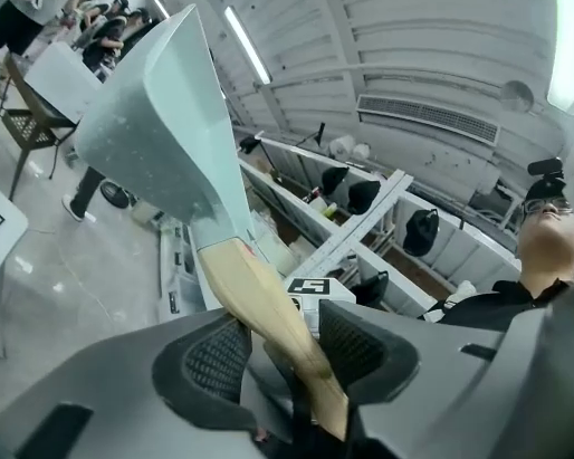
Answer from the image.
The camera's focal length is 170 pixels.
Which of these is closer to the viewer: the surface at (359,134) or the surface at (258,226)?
The surface at (258,226).
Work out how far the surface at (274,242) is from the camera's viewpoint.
102.3 centimetres.
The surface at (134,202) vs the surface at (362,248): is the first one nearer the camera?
No.
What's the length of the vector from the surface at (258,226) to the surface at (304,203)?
36.1 centimetres.
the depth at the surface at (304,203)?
109.5 centimetres.
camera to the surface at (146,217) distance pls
176.0 centimetres.
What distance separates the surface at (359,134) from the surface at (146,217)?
272.5 centimetres.
